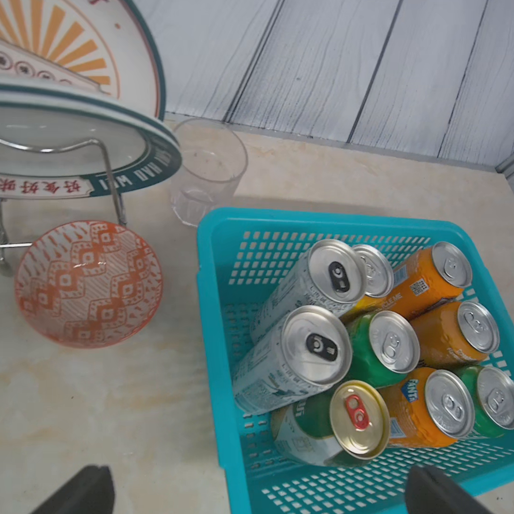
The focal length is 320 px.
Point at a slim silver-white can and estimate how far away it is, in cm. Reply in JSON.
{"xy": [300, 359], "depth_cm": 21.3}
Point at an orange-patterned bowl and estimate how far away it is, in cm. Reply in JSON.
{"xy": [89, 280], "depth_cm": 31.8}
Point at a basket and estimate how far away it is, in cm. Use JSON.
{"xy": [306, 510], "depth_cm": 24.9}
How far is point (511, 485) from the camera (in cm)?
40.6
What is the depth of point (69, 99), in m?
0.158
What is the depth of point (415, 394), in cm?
27.4
